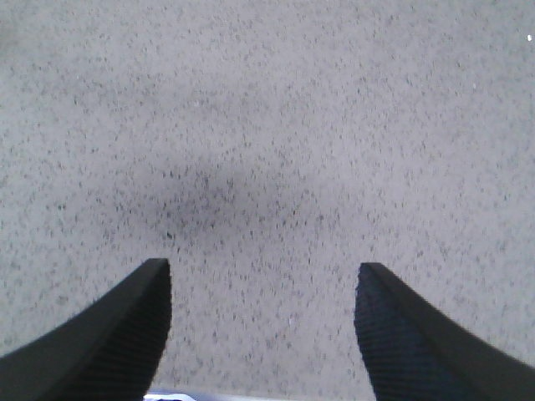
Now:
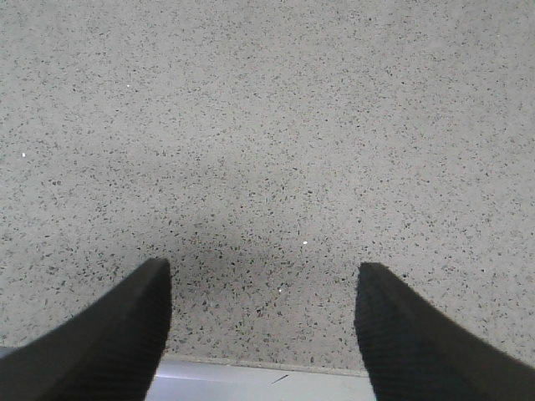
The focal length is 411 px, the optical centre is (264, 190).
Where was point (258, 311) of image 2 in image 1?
[268, 343]
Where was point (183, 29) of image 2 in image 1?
[188, 26]
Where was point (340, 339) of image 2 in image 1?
[348, 370]
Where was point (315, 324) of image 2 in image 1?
[324, 355]
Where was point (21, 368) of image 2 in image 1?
on the gripper
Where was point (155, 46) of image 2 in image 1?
[158, 47]
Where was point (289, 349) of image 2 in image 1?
[298, 381]
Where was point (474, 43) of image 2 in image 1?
[501, 41]
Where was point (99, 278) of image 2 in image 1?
hidden
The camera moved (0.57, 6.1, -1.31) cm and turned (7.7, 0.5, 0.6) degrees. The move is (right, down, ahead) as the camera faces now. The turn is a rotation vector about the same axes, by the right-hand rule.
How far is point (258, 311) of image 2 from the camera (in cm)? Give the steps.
In image 1: (268, 343)
Lens distortion: small
Without the rotation = (268, 343) rotated by (-7.7, -0.5, -0.6) degrees = (267, 410)
Disparity in y = 410 - 311 = 99 px
Pixels from centre = 410 - 190 = 220 px
Depth = (focal length * move down - pixels from centre * move ahead) / disparity = (411 * 6.1 - 220 * (-1.31)) / 99 = (2507.1 - (-288.2)) / 99 = 2795.3 / 99 = 28.2 cm
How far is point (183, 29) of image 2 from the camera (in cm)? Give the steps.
In image 1: (188, 26)
Lens distortion: small
Without the rotation = (188, 26) rotated by (-7.7, -0.5, -0.6) degrees = (186, 88)
Disparity in y = 88 - 29 = 59 px
Pixels from centre = 88 - 190 = -102 px
Depth = (focal length * move down - pixels from centre * move ahead) / disparity = (411 * 6.1 - (-102) * (-1.31)) / 59 = (2507.1 - 133.62) / 59 = 2373.48 / 59 = 40.2 cm
